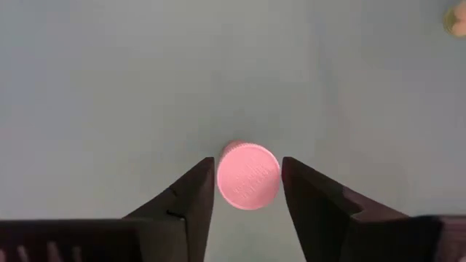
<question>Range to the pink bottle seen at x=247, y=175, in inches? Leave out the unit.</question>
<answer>3.7</answer>
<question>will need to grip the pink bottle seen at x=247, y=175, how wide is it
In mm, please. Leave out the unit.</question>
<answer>25</answer>
